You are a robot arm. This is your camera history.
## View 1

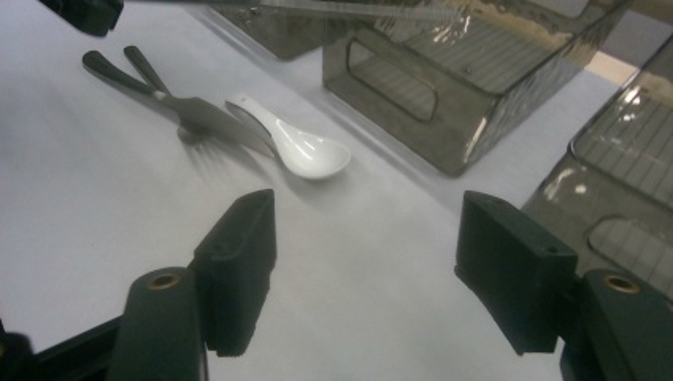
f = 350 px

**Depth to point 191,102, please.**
27.4 centimetres

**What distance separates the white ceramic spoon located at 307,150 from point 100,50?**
24.1 centimetres

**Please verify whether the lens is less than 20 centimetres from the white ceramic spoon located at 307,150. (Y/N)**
N

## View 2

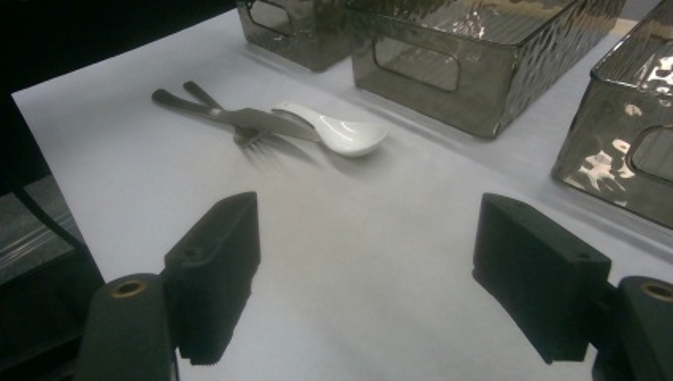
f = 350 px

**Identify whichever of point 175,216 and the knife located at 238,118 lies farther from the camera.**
The knife located at 238,118

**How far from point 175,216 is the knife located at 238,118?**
10.9 centimetres

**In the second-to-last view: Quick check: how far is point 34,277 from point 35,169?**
8.8 centimetres

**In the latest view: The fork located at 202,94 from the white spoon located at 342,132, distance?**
17.9 centimetres

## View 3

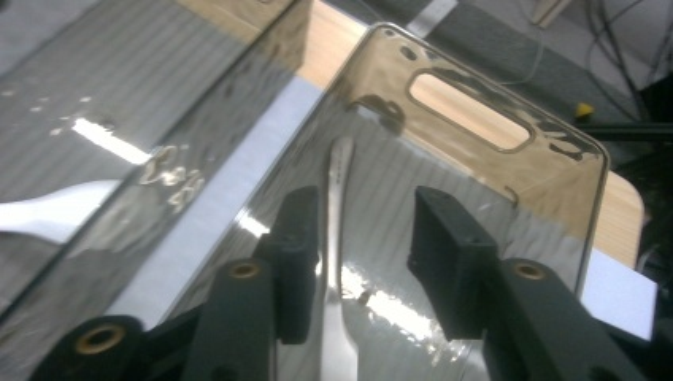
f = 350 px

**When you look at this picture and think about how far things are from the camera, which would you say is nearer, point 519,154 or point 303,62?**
Point 519,154

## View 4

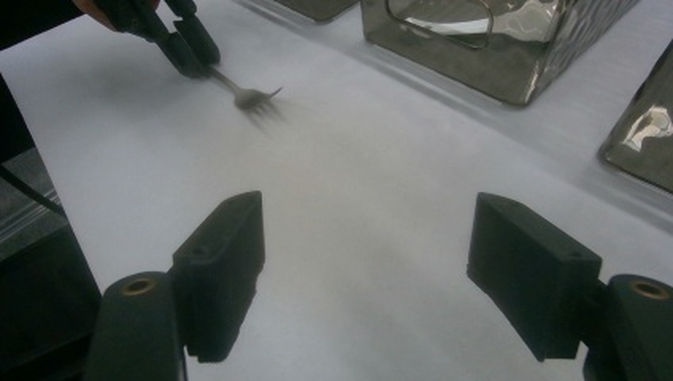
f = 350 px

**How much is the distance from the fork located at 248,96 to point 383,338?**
20.8 centimetres

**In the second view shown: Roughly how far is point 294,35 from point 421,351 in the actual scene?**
32.3 centimetres

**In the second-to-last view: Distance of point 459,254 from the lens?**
7.1 centimetres

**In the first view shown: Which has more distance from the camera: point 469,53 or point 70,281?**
Point 469,53

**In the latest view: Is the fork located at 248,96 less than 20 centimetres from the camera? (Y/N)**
N

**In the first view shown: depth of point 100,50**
32.8 centimetres

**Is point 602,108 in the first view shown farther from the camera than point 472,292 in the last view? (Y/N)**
Y

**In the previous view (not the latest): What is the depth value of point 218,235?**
21.3 centimetres

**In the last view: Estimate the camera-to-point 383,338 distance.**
15.9 centimetres

